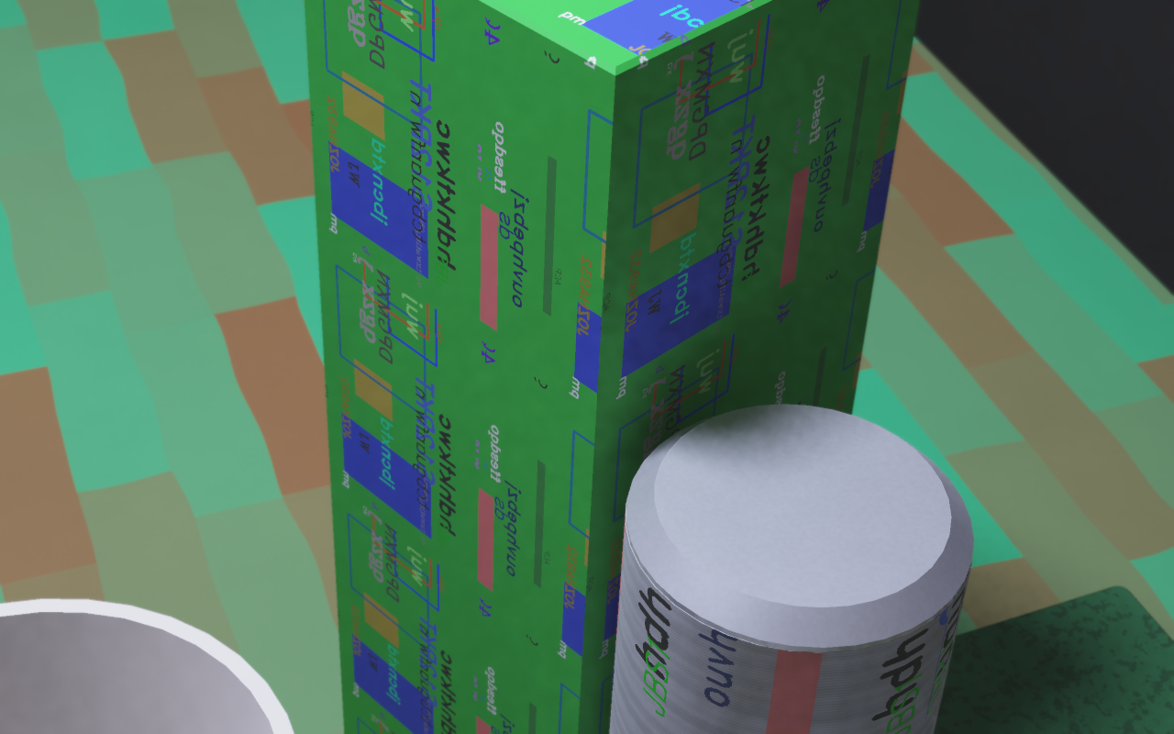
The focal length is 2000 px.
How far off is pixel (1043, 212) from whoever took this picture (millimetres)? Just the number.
604
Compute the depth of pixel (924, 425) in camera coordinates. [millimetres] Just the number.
525
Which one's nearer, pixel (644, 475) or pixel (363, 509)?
pixel (644, 475)
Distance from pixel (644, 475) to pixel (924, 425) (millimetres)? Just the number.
231
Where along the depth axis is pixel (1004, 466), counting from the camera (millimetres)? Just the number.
513
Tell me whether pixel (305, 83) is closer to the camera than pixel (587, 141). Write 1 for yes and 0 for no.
0
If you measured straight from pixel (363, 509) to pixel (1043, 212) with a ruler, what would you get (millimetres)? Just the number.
297
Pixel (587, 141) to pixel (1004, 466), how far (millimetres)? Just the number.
260
